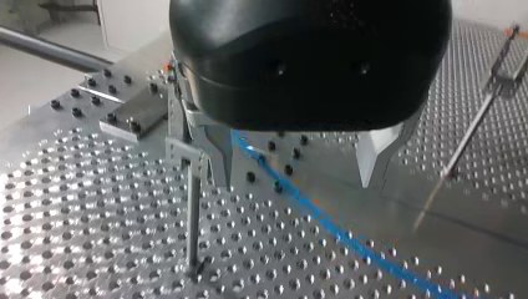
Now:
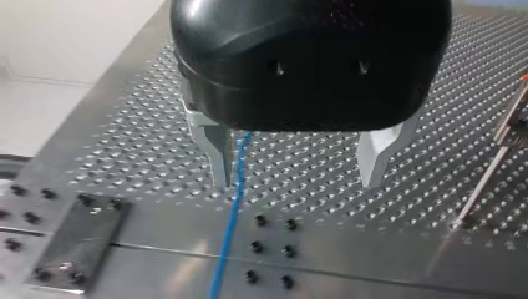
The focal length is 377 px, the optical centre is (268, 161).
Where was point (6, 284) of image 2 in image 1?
[86, 121]
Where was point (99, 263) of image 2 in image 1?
[153, 124]
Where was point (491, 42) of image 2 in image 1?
out of view
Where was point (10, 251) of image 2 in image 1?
[93, 104]
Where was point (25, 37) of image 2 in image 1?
[124, 15]
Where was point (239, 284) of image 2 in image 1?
[251, 162]
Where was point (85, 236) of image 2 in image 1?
[148, 107]
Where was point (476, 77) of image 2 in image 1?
hidden
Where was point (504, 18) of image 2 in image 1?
out of view
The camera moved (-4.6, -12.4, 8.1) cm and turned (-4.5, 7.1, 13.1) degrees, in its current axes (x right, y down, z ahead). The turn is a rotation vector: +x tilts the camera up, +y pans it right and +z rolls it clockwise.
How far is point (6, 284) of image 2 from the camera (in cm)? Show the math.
In image 1: (86, 121)
Lens distortion: small
Without the rotation = (86, 121) rotated by (4.5, -7.1, -13.1) degrees = (15, 139)
Shift in y = 139 − 284 = -145 px
Pixels from centre = 139 − 161 = -22 px
Depth = (focal length × move down − pixels from centre × move ahead) / shift = (377 × (-12.4) − (-22) × 8.1) / (-145) = (-4674.8 − (-178.2)) / (-145) = -4496.6 / (-145) = 31.0 cm
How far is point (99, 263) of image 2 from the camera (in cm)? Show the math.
In image 1: (153, 124)
Lens distortion: small
Without the rotation = (153, 124) rotated by (4.5, -7.1, -13.1) degrees = (89, 126)
Shift in y = 126 − 263 = -137 px
Pixels from centre = 126 − 161 = -35 px
Depth = (focal length × move down − pixels from centre × move ahead) / shift = (377 × (-12.4) − (-35) × 8.1) / (-137) = (-4674.8 − (-283.5)) / (-137) = -4391.3 / (-137) = 32.1 cm
